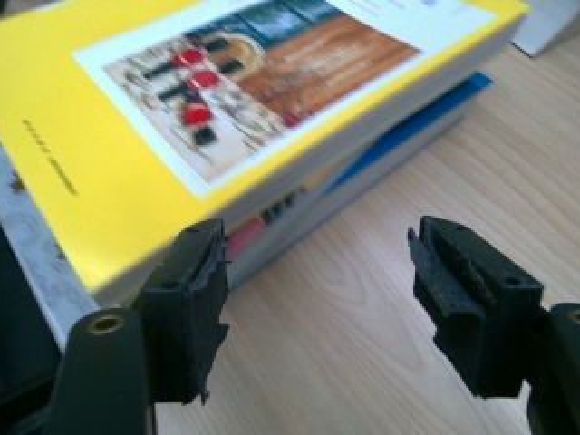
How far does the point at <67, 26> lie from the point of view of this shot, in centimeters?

16.9 cm.

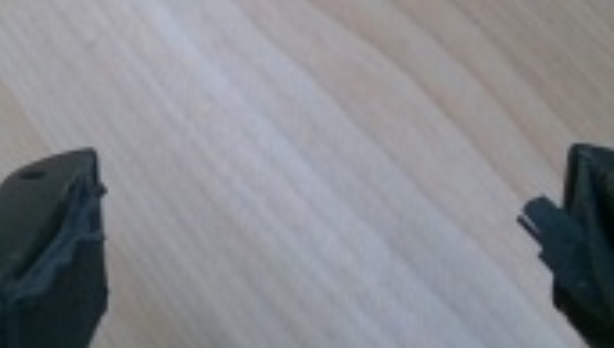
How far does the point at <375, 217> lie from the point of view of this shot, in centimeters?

16.3 cm.

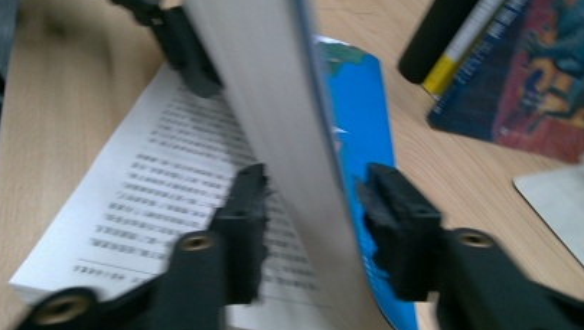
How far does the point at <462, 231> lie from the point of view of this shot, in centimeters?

7.0 cm.

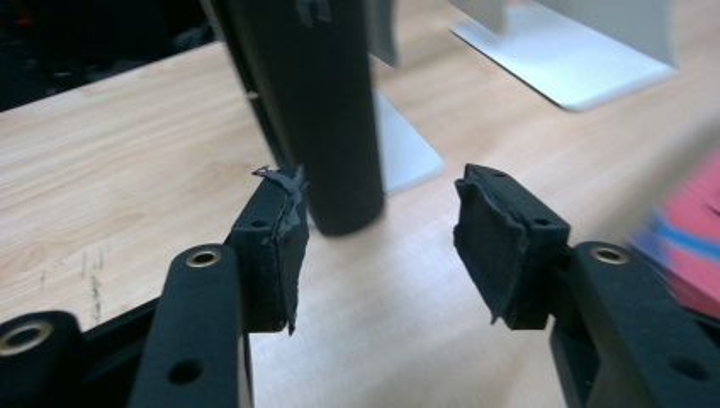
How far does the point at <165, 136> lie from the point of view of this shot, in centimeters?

25.5 cm.

